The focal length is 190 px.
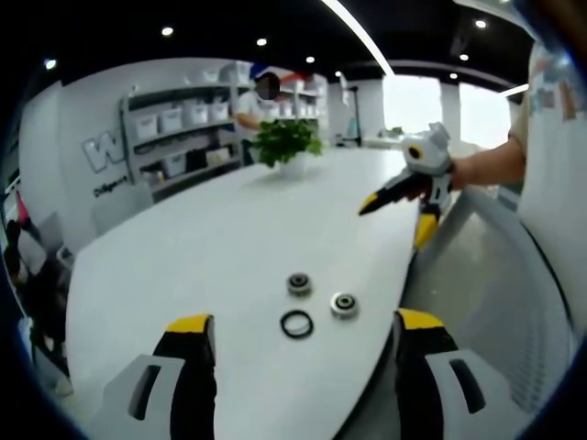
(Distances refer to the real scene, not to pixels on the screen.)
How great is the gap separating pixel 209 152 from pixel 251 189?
5.927 ft

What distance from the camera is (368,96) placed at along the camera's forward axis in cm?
424.8

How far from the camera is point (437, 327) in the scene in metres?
0.075

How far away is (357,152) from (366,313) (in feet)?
5.017

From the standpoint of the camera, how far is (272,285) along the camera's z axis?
332 millimetres

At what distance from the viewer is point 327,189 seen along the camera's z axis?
75.3 centimetres

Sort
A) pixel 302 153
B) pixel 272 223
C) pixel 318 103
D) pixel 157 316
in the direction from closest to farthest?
pixel 157 316 → pixel 272 223 → pixel 302 153 → pixel 318 103

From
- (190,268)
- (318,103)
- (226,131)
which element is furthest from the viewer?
(318,103)

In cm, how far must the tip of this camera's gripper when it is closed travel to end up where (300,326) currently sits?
16.2

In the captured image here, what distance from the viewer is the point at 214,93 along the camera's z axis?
2076mm

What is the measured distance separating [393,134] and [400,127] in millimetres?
232

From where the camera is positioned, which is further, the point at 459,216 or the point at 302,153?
the point at 302,153

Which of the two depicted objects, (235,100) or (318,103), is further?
(318,103)

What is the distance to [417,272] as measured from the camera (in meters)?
0.321

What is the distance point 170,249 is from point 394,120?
5474 mm

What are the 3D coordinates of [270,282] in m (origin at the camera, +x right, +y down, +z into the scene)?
(-0.054, 0.103, 0.337)

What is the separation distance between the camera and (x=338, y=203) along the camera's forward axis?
24.31 inches

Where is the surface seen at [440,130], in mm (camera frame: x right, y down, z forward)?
(206, -139, 206)

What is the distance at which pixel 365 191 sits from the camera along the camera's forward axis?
2.302ft

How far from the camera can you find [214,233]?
521 millimetres

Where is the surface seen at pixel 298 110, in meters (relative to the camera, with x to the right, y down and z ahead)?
(-0.032, -2.152, 3.206)

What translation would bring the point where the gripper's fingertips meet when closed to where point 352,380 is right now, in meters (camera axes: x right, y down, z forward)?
(0.059, 0.126, 0.055)

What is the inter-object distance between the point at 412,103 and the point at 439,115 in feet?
2.639

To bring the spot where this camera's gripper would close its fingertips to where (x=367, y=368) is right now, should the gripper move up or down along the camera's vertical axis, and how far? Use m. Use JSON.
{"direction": "down", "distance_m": 0.117}

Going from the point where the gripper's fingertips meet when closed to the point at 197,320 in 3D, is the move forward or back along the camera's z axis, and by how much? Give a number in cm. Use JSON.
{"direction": "back", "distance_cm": 2.3}

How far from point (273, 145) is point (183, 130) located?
5.057 ft

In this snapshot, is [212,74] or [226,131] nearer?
[212,74]
